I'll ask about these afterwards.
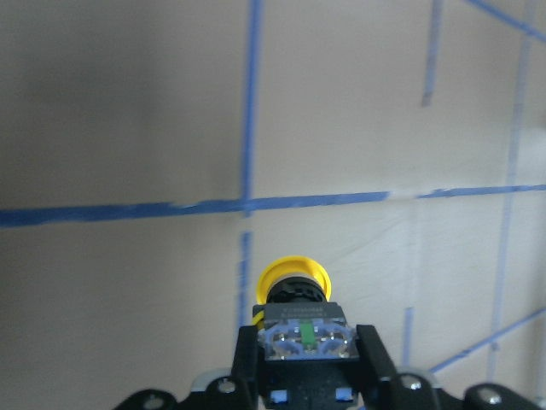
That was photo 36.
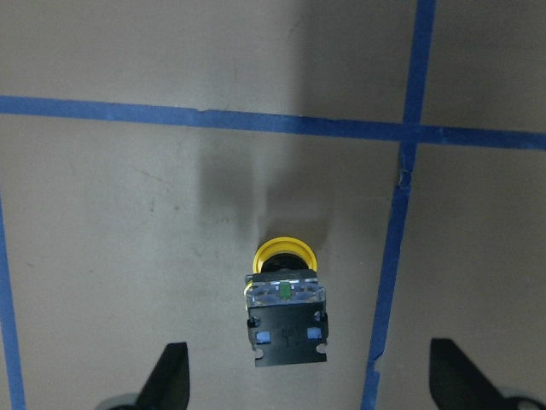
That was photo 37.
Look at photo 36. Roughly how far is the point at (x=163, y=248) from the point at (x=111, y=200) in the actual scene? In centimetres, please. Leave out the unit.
5.0

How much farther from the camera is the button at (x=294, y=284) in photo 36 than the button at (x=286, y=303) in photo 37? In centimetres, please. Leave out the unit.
2.9

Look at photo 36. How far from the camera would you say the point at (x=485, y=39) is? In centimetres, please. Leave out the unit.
51.2

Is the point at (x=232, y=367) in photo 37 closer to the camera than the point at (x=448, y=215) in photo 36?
Yes

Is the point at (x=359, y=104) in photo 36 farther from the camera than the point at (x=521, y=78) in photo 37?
Yes

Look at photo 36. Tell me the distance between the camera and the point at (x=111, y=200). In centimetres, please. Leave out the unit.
26.1

